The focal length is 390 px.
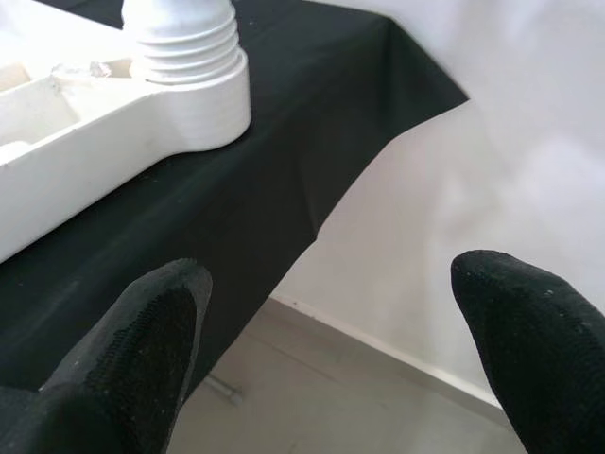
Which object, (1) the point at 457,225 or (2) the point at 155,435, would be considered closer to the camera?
(2) the point at 155,435

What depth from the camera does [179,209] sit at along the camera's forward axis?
0.22m

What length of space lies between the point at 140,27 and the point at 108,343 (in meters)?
0.17

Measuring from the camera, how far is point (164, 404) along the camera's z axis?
73 millimetres

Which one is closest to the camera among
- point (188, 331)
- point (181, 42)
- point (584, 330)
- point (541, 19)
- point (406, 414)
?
point (584, 330)

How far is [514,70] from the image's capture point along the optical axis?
370 mm

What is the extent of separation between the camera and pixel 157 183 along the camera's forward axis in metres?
0.23

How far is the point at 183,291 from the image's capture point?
0.09 meters

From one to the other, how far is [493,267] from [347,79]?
28.7 centimetres

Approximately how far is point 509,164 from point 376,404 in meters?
0.59

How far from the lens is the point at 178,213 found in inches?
8.57

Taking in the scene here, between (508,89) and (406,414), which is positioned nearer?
(508,89)

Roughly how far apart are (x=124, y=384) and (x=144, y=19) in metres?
0.18

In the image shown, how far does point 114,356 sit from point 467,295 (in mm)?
78

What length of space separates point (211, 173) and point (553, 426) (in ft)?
0.69

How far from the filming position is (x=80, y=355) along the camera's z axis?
6.2cm

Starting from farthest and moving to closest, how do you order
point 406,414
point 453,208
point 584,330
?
1. point 406,414
2. point 453,208
3. point 584,330

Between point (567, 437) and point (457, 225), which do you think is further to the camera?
point (457, 225)

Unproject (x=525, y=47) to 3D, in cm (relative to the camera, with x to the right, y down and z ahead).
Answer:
(19.9, -16.4, 35.3)

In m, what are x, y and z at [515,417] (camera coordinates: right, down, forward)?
(0.042, 0.038, 0.078)

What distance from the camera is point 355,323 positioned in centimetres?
86.9

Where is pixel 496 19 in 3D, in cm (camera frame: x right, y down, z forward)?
(17.1, -18.8, 34.9)

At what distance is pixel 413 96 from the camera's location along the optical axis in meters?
0.41
